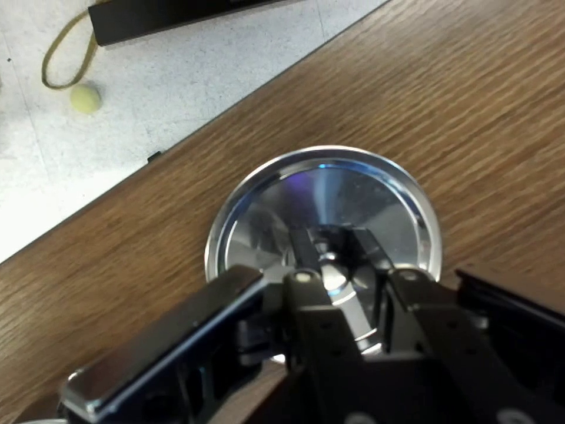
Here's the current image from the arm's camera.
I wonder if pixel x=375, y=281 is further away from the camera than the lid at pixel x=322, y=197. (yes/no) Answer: No.
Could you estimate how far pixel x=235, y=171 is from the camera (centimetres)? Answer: Somewhere near 18.2 cm.
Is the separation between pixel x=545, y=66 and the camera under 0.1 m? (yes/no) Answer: No.
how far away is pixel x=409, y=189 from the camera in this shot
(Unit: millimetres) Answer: 175 mm from the camera.
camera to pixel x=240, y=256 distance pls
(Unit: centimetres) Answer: I'd estimate 18.1 cm.
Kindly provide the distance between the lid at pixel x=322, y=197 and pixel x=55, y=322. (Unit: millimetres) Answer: Somewhere around 132 mm.
